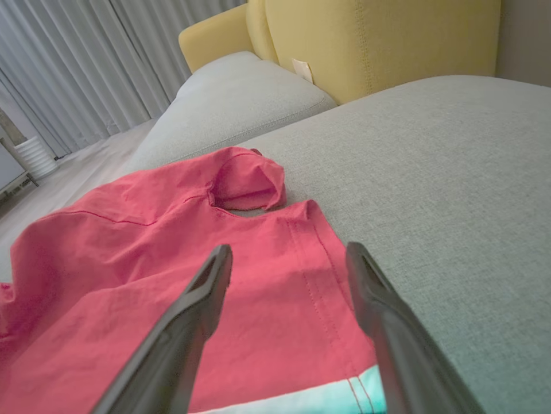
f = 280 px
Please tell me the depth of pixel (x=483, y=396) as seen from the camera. Somewhere near 10.9 centimetres.
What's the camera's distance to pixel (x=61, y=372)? I'd say 16.8 centimetres.
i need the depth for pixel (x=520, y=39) Looks like 52.5 centimetres.
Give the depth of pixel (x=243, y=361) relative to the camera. 14.4 centimetres, roughly.
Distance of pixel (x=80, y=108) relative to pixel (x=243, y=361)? My estimate is 418.8 centimetres.
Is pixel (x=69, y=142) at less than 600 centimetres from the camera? Yes
